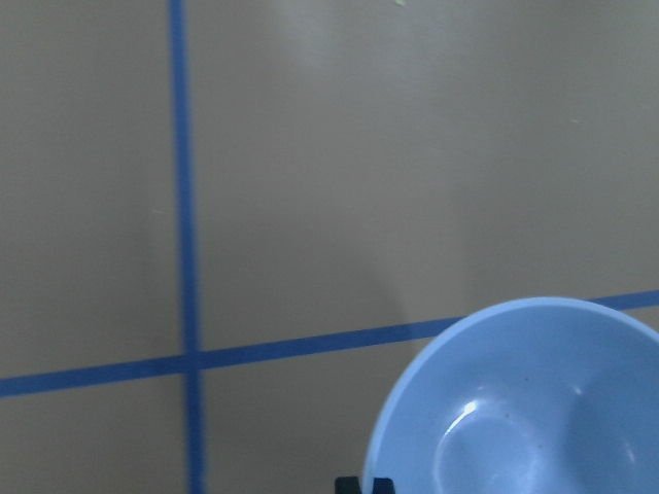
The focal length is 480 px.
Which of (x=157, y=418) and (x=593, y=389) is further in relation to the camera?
(x=157, y=418)

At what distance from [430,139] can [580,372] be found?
0.18m

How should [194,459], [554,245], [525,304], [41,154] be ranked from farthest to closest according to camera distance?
[554,245]
[41,154]
[194,459]
[525,304]

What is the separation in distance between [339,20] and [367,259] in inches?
6.58

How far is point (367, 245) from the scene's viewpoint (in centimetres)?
29.6

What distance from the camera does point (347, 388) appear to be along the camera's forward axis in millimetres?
276

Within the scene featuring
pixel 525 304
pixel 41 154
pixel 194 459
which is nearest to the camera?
pixel 525 304

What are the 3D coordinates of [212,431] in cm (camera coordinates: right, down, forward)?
(-6.4, 10.0, 26.2)

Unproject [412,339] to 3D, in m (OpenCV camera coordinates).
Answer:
(0.050, 0.054, 0.288)

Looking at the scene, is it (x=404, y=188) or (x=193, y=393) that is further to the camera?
(x=404, y=188)

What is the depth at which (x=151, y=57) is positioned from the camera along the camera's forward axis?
0.993 ft

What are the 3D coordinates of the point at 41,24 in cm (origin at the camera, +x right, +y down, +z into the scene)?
(-18.0, -14.1, 29.8)

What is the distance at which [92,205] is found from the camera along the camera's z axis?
27.8 cm

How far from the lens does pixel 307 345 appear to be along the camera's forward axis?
0.916 feet

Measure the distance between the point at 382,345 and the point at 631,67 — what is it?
0.28 m

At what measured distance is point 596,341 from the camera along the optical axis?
0.612 feet

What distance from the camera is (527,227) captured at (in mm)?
313

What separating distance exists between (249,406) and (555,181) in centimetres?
24.5

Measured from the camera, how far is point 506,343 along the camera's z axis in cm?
19.4

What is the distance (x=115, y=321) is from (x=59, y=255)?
50 millimetres

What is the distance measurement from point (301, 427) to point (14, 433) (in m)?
0.15

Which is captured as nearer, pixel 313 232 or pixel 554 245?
pixel 313 232

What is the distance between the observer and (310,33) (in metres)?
0.32
